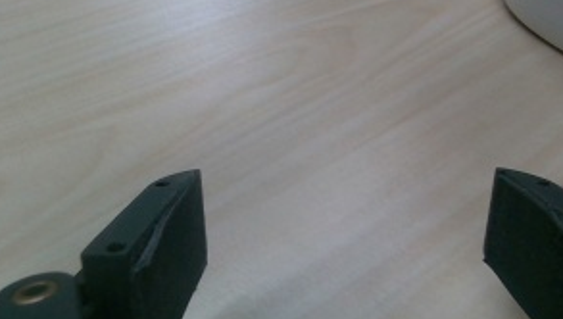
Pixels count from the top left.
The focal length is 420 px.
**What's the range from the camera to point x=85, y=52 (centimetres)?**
20.4 cm

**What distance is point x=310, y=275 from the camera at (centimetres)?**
14.2 cm

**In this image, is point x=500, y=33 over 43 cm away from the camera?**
no

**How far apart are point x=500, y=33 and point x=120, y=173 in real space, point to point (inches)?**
8.1 in

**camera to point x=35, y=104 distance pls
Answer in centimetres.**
18.4 cm

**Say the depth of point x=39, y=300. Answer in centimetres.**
6.3 cm

